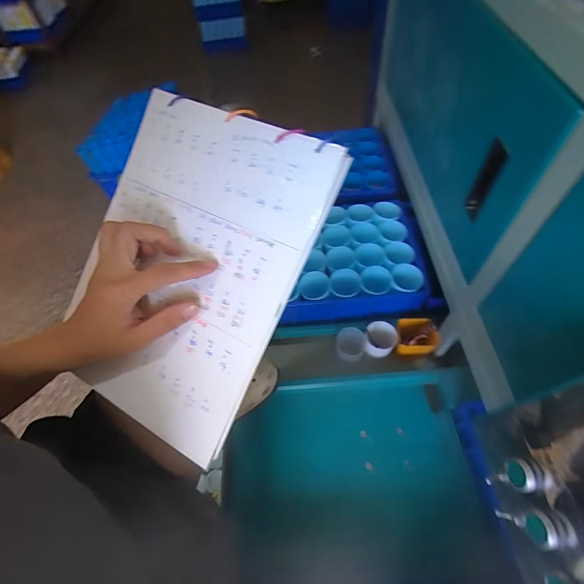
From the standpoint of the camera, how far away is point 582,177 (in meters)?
0.324

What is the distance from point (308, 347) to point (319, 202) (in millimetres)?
555

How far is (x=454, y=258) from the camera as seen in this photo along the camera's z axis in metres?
0.787

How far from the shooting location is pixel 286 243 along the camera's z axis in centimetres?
27.4

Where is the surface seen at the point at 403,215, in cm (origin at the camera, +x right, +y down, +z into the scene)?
(28.6, -19.7, 85.0)

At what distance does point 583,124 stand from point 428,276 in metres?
0.597

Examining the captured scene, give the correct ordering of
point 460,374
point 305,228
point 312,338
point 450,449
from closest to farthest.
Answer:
point 305,228, point 450,449, point 460,374, point 312,338

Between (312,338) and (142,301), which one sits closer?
(142,301)

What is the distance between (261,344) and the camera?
282 millimetres

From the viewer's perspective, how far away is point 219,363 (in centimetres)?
28.8

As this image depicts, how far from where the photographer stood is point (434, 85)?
0.668m

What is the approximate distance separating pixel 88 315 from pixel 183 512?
233mm

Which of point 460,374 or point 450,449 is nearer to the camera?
point 450,449

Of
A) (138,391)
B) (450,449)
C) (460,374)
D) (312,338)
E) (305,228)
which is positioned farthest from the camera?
(312,338)

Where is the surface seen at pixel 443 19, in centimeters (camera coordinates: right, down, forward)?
(25.0, -45.1, 54.7)

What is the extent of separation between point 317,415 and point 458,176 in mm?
634

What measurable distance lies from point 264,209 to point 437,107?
625mm

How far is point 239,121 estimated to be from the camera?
299 mm

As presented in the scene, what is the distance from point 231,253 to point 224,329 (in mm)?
67

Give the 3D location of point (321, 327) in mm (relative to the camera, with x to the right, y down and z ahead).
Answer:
(64, 78, 723)

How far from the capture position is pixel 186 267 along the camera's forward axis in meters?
0.274

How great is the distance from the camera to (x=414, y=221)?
84.2 centimetres
